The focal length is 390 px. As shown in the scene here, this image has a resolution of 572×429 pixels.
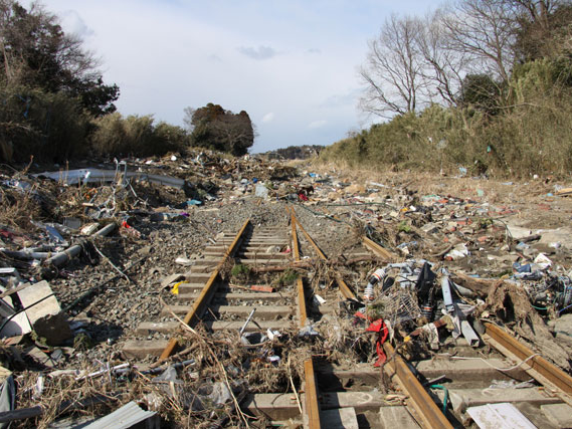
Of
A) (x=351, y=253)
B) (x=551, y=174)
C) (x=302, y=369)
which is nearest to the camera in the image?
(x=302, y=369)

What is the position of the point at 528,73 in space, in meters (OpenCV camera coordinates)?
(9.51, -5.52, 15.08)

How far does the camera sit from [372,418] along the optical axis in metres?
2.97

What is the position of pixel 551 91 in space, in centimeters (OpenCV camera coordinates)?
(933, -431, 1351)

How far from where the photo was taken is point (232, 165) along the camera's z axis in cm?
2465

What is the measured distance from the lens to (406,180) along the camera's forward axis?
1831cm

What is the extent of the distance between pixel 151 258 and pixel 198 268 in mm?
1608

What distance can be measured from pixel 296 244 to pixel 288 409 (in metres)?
4.90

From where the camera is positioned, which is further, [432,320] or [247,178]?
[247,178]

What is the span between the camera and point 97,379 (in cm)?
323

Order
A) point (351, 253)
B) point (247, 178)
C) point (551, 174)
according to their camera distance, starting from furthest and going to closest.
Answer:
point (247, 178) > point (551, 174) > point (351, 253)

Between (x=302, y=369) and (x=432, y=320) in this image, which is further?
(x=432, y=320)

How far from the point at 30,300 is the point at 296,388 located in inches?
143

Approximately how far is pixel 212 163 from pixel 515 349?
22246 millimetres

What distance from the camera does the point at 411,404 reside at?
118 inches

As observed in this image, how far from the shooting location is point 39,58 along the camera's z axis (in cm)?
2389

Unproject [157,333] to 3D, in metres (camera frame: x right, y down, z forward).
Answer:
(-1.47, 1.35, 4.40)

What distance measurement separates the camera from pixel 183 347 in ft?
12.5

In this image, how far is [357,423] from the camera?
283cm

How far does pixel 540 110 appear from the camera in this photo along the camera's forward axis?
13254 millimetres

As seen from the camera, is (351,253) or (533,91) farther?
(533,91)

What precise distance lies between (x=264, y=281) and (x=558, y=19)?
931 inches

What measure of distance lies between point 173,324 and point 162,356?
0.98 metres
